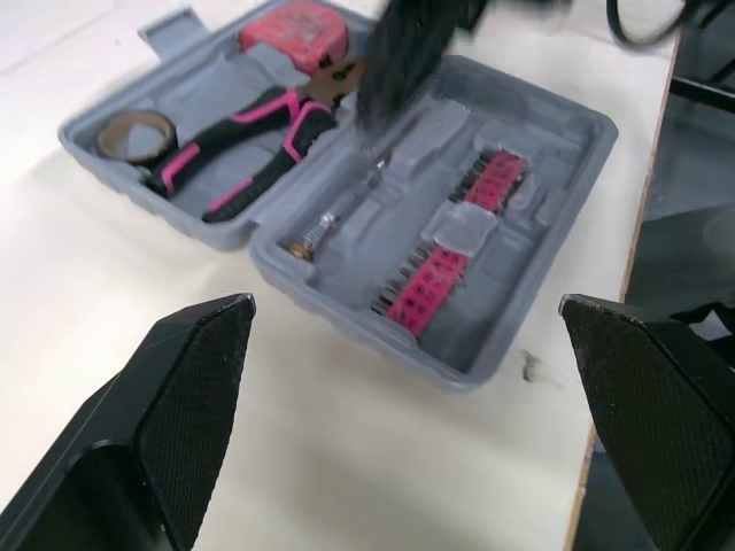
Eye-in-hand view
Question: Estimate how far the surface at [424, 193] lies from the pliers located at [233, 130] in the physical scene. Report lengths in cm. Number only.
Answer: 10.9

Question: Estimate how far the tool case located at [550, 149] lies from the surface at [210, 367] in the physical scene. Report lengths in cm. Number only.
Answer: 24.4

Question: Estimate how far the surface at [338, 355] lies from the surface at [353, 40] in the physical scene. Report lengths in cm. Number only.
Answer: 22.3

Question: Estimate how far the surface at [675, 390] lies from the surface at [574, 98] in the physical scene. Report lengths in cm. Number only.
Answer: 29.5

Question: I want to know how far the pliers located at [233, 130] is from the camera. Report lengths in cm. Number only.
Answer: 24.7

